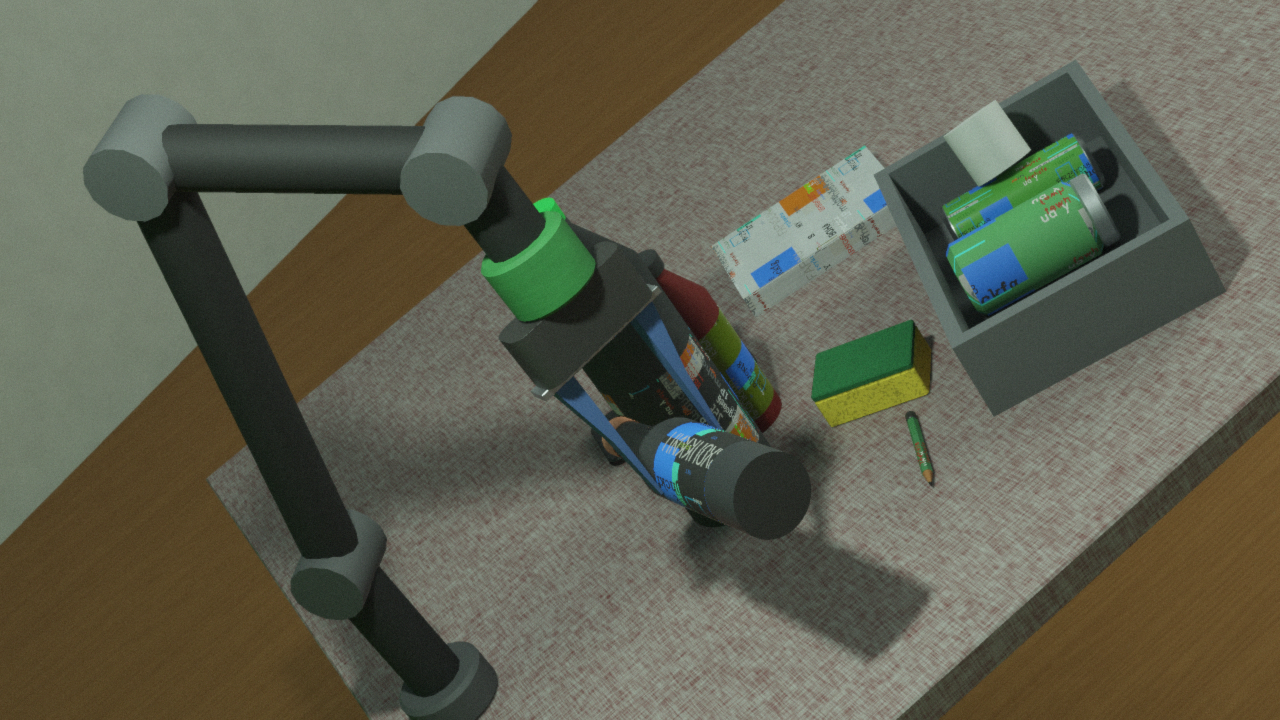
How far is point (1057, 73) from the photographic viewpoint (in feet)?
5.980

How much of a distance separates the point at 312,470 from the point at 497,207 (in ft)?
1.000

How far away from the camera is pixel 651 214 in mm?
2195

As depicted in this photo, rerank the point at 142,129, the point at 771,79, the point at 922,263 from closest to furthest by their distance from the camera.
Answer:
the point at 142,129, the point at 922,263, the point at 771,79

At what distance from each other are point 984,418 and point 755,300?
34.0 cm

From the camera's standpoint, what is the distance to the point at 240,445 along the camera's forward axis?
406.7 centimetres

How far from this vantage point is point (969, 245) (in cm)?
170.8

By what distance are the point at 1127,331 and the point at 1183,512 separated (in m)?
1.016

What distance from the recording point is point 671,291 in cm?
172.9

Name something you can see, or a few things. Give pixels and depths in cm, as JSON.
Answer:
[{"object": "jar", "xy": [1032, 244], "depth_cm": 168.9}, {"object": "book", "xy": [806, 232], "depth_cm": 195.4}]

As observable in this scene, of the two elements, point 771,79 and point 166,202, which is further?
point 771,79

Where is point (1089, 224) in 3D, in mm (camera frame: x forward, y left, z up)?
(1683, -359, 108)

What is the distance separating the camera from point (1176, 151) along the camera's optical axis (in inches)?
69.99

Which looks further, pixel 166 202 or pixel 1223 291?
pixel 1223 291

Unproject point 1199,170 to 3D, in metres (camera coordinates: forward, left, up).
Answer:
(1.740, -0.462, 0.156)

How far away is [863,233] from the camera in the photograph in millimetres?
1922

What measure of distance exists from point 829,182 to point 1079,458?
52.8 centimetres

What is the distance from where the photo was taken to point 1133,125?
184.1cm
